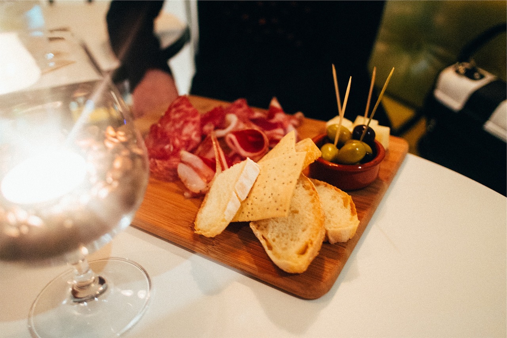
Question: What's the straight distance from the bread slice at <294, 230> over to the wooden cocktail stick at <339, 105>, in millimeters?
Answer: About 159mm apart.

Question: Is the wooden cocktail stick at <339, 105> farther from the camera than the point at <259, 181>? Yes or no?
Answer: yes

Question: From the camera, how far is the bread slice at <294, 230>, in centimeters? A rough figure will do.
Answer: 36cm.

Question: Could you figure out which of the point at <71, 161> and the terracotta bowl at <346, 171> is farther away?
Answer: My answer is the terracotta bowl at <346, 171>.

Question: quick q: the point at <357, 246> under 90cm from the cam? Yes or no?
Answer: yes

